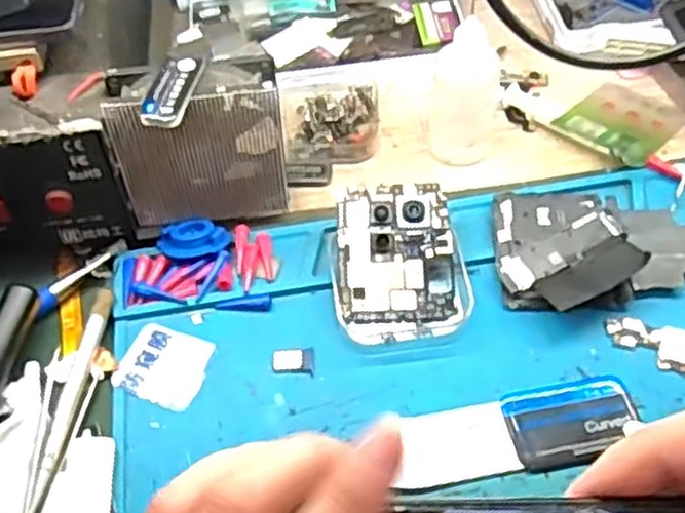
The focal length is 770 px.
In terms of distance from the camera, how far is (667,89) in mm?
453

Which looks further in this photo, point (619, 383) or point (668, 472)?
point (619, 383)

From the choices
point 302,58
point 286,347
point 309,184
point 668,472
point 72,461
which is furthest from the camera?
point 302,58

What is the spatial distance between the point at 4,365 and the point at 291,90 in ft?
0.742

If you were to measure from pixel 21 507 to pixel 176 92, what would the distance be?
18.6 cm

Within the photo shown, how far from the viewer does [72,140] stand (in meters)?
0.334

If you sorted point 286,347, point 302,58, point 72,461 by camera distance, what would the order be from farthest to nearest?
point 302,58, point 286,347, point 72,461

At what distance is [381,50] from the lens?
0.484 m

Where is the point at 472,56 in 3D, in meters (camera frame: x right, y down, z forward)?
(0.066, -0.101, 0.393)

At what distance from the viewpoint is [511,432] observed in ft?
1.072

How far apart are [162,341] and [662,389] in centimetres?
22.4

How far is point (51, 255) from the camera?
388 mm

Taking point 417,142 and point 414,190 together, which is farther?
point 417,142

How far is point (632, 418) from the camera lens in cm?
32.5

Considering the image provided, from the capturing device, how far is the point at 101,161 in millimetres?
348

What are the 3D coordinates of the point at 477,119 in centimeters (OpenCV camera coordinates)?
(7.1, -7.3, 41.2)

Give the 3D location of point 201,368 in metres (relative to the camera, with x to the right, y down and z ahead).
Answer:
(-0.065, 0.052, 0.351)

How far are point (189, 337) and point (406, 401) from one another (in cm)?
10.6

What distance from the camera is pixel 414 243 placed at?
36.5 cm

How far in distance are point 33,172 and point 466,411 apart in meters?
0.221

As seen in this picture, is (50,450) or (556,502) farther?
(50,450)

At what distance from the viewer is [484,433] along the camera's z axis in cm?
32.7

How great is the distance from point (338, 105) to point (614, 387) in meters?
0.210
